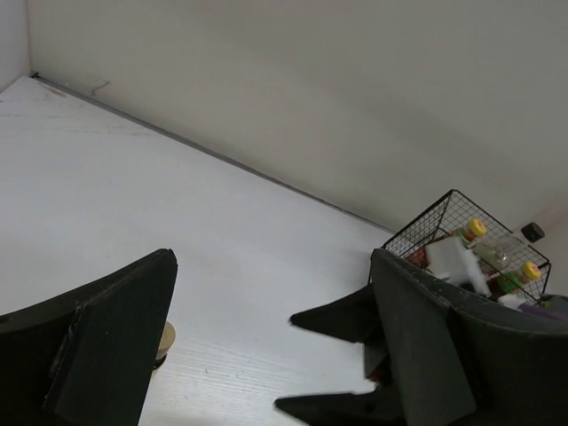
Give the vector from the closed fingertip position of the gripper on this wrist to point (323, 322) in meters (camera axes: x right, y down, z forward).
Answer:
(0.041, 0.083, 0.181)

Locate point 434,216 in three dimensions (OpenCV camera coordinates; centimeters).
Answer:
(34.9, -0.3, 81.6)

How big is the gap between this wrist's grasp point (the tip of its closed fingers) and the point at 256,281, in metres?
0.437

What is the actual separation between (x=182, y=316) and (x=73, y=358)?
0.427 metres

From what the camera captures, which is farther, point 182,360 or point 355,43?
point 355,43

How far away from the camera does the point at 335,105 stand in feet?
2.148

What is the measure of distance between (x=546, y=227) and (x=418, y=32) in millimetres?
657

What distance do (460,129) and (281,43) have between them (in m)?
0.393

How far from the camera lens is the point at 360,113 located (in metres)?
0.668

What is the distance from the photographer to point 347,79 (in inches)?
24.33

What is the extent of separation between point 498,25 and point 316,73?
299 mm

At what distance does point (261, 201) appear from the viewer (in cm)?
69.8

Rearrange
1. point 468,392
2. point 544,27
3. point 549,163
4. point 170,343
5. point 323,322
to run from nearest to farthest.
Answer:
1. point 468,392
2. point 170,343
3. point 323,322
4. point 544,27
5. point 549,163

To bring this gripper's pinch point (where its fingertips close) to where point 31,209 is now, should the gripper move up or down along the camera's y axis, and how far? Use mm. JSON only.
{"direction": "up", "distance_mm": 28}

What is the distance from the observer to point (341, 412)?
0.249 m

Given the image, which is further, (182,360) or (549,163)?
(549,163)

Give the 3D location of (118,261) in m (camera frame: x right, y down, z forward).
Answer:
(-0.232, 0.060, 0.477)

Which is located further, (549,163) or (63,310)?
(549,163)

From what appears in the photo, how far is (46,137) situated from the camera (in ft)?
1.761

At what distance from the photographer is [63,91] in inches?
23.93

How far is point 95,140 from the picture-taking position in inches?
22.81

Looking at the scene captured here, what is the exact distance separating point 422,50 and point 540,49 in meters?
0.199

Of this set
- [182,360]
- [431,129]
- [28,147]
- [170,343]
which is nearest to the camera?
[170,343]

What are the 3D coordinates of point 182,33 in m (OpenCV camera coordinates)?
(-0.169, -0.301, 0.560)

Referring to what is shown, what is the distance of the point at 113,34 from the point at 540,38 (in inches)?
27.60

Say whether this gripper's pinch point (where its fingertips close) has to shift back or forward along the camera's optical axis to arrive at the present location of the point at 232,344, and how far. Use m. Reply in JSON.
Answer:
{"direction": "forward", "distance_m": 0.341}

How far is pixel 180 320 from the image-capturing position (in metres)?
0.473
